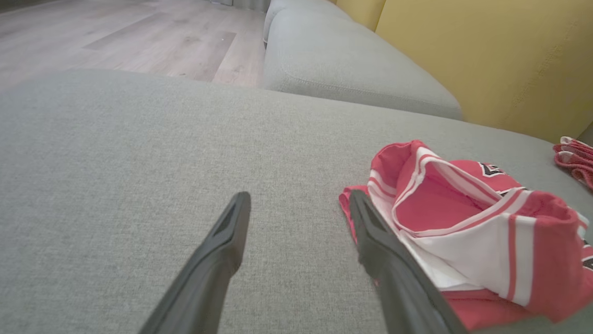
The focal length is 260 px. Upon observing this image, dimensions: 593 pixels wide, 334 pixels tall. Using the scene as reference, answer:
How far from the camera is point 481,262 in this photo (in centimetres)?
16.6

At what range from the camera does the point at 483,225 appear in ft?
0.514

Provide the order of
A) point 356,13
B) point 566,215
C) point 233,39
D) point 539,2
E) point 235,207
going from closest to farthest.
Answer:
1. point 235,207
2. point 566,215
3. point 539,2
4. point 356,13
5. point 233,39

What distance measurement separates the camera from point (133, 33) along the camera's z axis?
5.517 feet

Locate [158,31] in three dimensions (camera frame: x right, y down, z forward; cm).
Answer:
(-98.5, -97.3, 183.3)

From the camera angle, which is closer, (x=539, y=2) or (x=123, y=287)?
(x=123, y=287)

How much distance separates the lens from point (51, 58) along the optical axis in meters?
1.200

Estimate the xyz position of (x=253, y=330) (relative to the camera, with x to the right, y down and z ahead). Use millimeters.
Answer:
(-26, 99, 149)

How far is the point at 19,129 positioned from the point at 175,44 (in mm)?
1678

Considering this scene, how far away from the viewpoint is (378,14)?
5.089ft

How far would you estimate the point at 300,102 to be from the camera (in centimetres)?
39.9

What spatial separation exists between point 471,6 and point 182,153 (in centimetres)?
102.1

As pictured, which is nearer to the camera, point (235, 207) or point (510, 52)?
point (235, 207)

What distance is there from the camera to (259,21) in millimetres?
2758

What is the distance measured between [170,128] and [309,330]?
240 millimetres

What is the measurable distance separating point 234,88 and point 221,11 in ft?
9.668

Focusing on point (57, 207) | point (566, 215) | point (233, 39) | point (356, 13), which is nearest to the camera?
point (566, 215)

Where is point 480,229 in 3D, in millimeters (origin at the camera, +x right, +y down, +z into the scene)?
(118, 40, 158)

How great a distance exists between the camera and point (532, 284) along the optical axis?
15.1cm

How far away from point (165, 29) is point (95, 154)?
6.840 ft

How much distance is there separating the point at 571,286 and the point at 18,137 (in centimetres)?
45.8

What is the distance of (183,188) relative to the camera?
21.7 cm

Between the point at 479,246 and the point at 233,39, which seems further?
the point at 233,39
